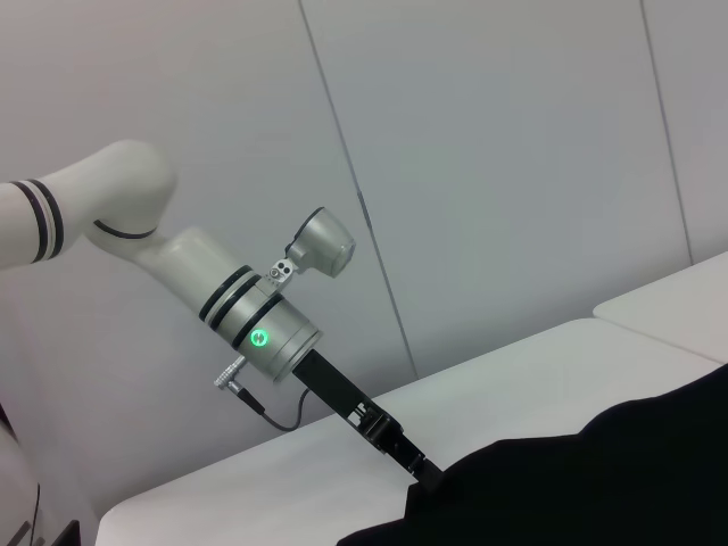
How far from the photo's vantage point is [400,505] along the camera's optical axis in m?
0.59

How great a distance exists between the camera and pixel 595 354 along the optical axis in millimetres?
737

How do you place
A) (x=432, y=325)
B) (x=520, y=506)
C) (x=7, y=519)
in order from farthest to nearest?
(x=432, y=325) → (x=7, y=519) → (x=520, y=506)

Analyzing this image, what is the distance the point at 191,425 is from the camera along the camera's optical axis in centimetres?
83.6

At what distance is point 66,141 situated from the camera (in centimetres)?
74.7

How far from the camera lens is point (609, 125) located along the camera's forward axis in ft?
2.80

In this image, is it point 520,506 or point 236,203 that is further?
point 236,203

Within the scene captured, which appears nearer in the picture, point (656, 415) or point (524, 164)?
point (656, 415)

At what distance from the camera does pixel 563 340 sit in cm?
79.6

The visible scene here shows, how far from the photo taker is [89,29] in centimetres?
72.4

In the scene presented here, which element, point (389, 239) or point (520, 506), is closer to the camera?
point (520, 506)

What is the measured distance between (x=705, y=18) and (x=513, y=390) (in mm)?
514

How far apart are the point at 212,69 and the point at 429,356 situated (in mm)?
436

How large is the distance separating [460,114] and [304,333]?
0.40 meters

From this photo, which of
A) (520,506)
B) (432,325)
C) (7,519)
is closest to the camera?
(520,506)

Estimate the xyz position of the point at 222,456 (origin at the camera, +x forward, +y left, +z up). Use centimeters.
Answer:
(84.5, 18.1, -22.2)

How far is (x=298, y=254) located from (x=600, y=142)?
1.539 ft

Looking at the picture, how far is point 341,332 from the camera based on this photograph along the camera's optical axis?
2.840ft

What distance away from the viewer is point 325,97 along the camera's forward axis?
2.580ft

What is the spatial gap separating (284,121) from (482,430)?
15.86 inches

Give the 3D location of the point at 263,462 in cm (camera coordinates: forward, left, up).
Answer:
(74.6, 11.6, -20.2)

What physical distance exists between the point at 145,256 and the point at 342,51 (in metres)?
0.36

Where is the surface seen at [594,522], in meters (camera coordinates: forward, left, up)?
(0.477, -0.153, -0.170)
